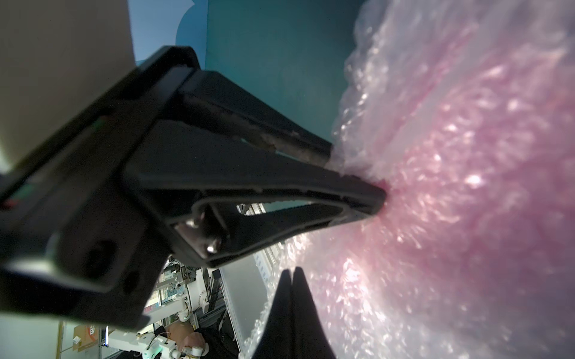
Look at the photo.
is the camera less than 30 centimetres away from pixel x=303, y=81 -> Yep
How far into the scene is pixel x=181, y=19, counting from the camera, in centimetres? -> Maybe 48.9 centimetres.
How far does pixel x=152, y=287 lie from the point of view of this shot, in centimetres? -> It's 7.5 centimetres away.
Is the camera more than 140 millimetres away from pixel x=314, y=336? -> Nope
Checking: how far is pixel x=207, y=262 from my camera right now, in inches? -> The depth is 3.5 inches.
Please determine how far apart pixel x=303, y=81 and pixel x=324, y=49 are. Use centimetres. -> Looks like 3.6 centimetres.
